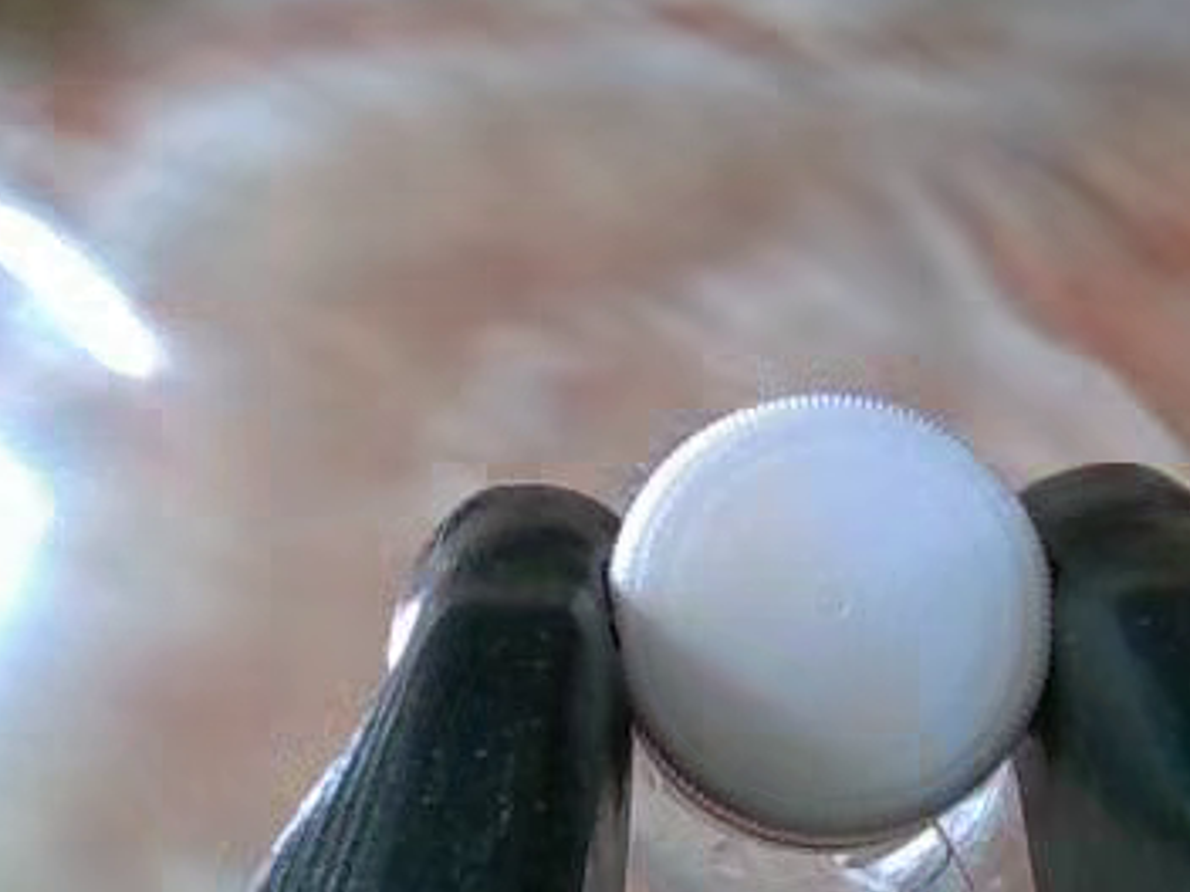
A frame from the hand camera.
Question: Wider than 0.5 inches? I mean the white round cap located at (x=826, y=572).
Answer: Yes.

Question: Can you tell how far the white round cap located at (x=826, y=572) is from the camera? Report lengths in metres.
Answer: 0.086 metres.

